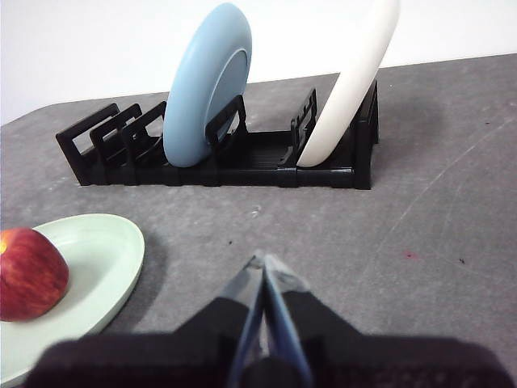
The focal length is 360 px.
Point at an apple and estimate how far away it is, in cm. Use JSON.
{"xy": [33, 267], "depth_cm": 28.4}
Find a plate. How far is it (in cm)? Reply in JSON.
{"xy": [101, 246], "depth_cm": 37.6}
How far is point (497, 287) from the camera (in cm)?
25.1
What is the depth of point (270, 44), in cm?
74.7
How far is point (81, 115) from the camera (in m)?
0.84
